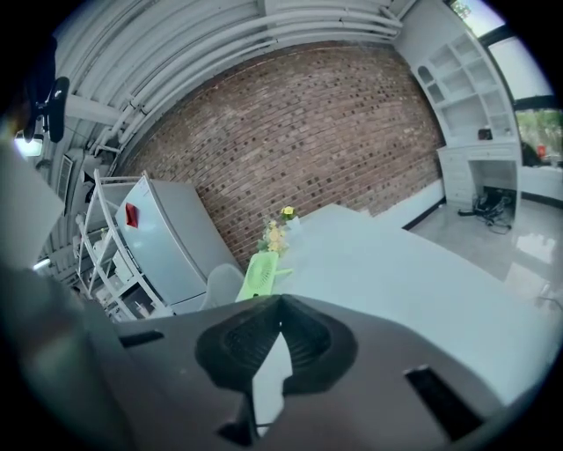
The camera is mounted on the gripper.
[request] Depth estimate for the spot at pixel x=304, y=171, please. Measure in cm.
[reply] 115.6 centimetres
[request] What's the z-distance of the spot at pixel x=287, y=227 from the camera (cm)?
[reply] 102.9 centimetres
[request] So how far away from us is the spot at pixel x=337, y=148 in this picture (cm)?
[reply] 109.4 centimetres
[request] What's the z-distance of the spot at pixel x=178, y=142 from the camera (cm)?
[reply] 104.3 centimetres
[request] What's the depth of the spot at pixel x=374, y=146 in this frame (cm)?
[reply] 107.2 centimetres
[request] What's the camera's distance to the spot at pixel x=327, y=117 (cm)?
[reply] 101.3 centimetres
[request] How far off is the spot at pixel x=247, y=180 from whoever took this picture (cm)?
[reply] 117.5 centimetres
